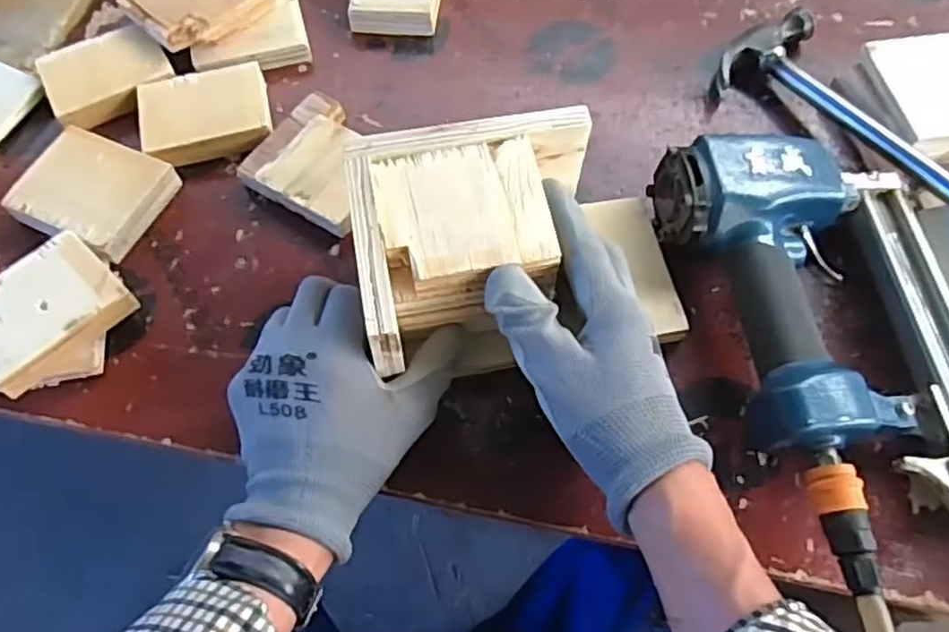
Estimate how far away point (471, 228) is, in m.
0.370
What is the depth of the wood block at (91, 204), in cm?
49.6
